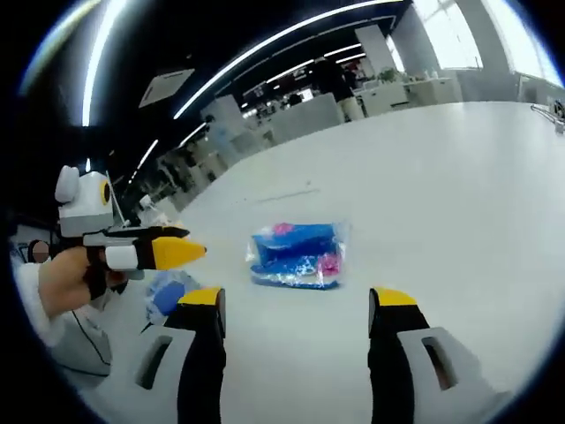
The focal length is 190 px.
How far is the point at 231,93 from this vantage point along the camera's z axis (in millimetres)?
4142

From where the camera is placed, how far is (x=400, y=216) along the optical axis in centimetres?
22.3

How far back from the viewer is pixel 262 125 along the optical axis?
3534 mm

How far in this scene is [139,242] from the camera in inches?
5.37

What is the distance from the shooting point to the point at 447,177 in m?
0.229

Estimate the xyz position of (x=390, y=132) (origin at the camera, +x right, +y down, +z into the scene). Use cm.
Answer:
(30.4, -23.3, 49.0)

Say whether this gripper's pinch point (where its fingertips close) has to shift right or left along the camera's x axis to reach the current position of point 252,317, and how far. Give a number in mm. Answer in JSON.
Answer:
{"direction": "left", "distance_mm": 59}

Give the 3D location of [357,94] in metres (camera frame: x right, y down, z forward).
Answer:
(0.991, -1.704, 2.350)

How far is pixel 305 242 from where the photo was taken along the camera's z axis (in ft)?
0.745

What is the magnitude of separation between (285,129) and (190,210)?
78.4 cm

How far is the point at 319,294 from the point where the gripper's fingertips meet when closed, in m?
0.074

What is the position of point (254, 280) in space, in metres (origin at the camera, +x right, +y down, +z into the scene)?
(-0.054, 0.104, 0.248)

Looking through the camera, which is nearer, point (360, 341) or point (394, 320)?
point (394, 320)

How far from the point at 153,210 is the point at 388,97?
10.294 feet

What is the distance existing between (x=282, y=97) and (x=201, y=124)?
255.2cm

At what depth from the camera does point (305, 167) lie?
0.526 metres

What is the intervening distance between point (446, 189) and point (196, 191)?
5159 millimetres

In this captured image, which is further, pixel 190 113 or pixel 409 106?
pixel 190 113

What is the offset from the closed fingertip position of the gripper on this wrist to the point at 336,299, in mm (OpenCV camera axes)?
(34, 40, 46)

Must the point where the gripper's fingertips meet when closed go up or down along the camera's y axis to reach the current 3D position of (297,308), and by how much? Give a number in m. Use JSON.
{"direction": "down", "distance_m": 0.056}

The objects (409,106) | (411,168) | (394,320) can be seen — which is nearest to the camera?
(394,320)

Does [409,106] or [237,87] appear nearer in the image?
[409,106]

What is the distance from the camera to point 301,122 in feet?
3.613

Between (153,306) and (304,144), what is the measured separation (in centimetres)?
76.9

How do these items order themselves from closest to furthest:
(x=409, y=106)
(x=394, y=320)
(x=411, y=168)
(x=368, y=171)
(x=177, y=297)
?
(x=394, y=320) < (x=177, y=297) < (x=411, y=168) < (x=368, y=171) < (x=409, y=106)

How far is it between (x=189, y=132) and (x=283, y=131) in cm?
435.6

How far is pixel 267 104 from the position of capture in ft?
10.625
